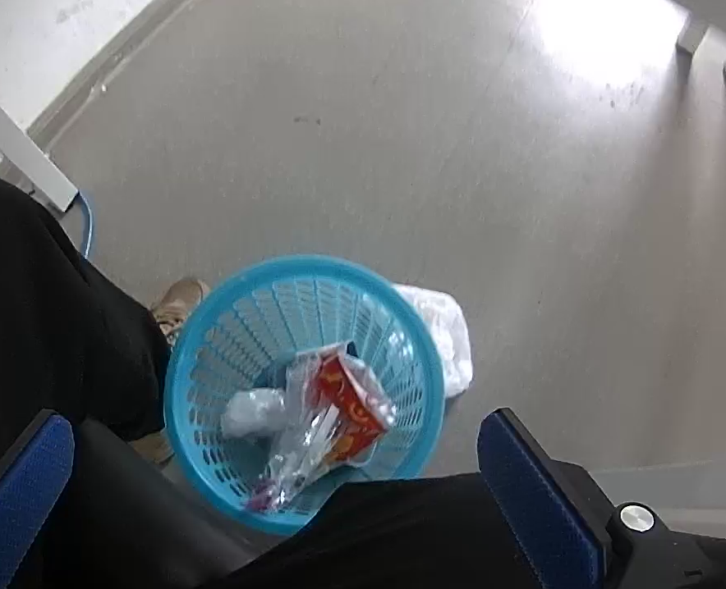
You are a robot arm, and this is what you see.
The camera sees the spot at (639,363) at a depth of 60.3 cm.
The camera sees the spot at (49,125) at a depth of 76.5 cm.
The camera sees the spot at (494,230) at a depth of 67.1 cm.
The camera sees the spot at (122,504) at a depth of 25.0 cm.
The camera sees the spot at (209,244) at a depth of 67.8 cm.
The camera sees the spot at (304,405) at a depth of 54.7 cm.
